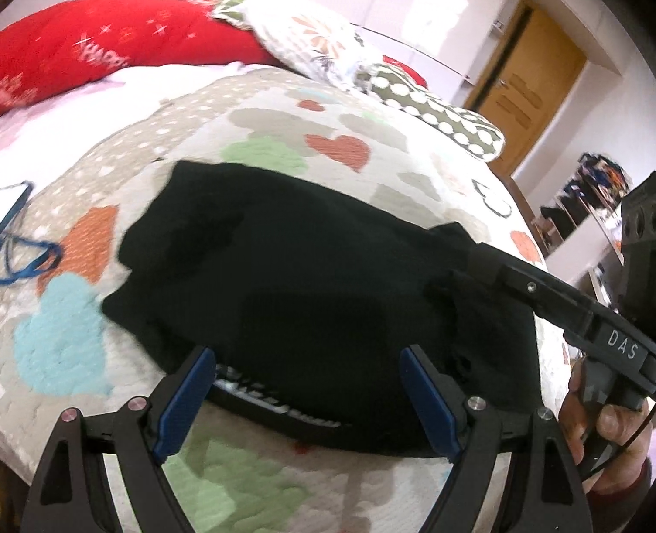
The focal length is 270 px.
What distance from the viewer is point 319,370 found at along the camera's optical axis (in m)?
0.144

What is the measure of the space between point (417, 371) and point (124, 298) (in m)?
0.156

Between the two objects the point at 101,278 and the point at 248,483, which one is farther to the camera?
the point at 101,278

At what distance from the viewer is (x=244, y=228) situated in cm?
17.3

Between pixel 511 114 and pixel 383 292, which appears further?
pixel 511 114

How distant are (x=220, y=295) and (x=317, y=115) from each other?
357 millimetres

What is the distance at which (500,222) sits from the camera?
388 mm

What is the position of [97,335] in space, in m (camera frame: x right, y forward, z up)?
(-0.137, 0.113, -0.041)

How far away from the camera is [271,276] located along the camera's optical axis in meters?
0.164

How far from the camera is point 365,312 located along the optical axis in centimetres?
17.6

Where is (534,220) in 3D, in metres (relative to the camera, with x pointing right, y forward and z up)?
(1.859, 1.846, 0.424)

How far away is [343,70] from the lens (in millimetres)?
571

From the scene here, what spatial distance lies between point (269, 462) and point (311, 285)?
4.38 inches

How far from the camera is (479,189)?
0.435 m

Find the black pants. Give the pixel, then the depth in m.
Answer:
(303, 286), 0.168 m

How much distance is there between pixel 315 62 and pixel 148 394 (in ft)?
2.219

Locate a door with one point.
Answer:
(521, 94)

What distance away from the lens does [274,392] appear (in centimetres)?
12.9

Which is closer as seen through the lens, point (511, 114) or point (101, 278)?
point (101, 278)

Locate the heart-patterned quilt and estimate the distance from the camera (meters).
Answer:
(277, 134), 0.317 meters
